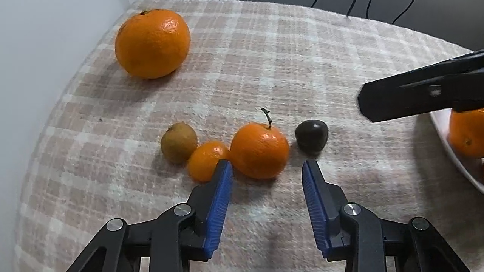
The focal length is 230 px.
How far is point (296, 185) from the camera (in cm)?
14.7
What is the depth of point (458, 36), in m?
0.452
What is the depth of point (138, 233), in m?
0.066
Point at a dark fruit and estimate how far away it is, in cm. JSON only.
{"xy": [313, 132], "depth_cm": 15.7}
